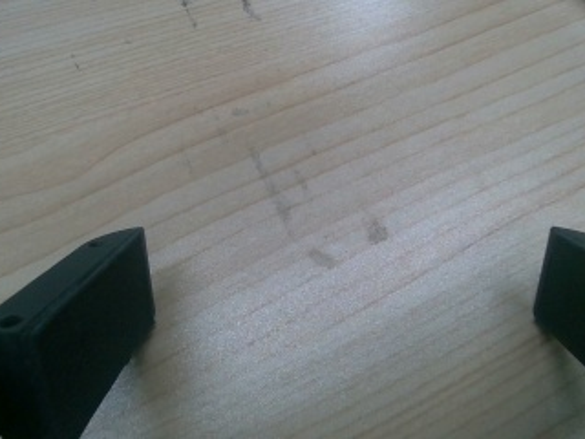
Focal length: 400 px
<question>What's the range from the camera to the surface at (525,180)?</question>
<answer>11.5 centimetres.</answer>
<question>what depth is the surface at (384,107) at</question>
<answer>12.7 centimetres.</answer>
<question>What's the distance from my viewpoint to the surface at (256,364)?</question>
<answer>9.5 centimetres.</answer>
<question>Report the depth value at the surface at (384,96).</question>
<answer>12.9 centimetres.</answer>
<question>How much distance separates the camera from the surface at (388,408)?</question>
<answer>9.1 centimetres.</answer>
<question>What's the depth of the surface at (525,152) in this frame?</question>
<answer>11.9 centimetres.</answer>
<question>Estimate how far from the lens the surface at (428,280) is.</question>
<answer>10.3 centimetres.</answer>
